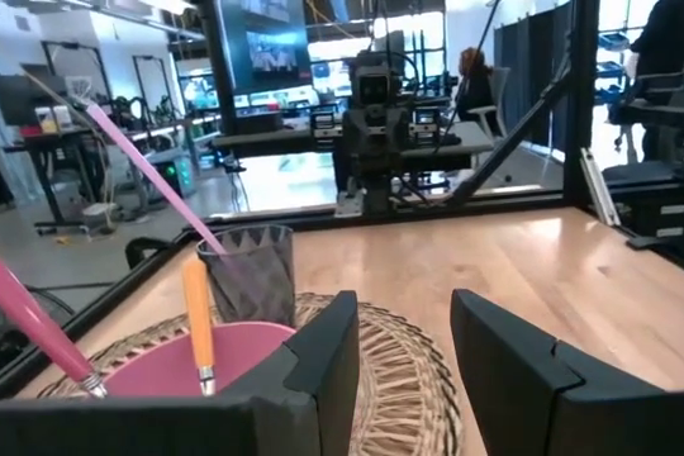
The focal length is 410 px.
1. What is the remaining forward travel for the fingers to reach the orange-handled utensil? Round it.
18 cm.
2. Sideways and up-down adjustment to point the claw at the orange-handled utensil? Round it.
Left 14 cm, then down 11 cm.
3. Measure the gap from the fingertips to the pink-handled spoon. Round it.
26 cm.
